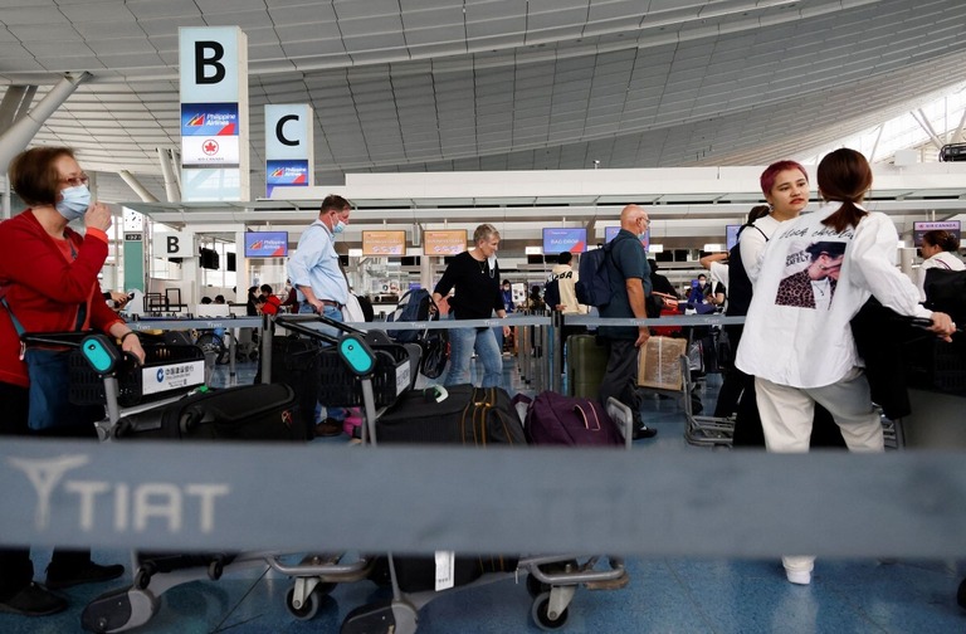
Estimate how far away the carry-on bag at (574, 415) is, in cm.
232.4
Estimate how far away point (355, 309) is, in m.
4.842
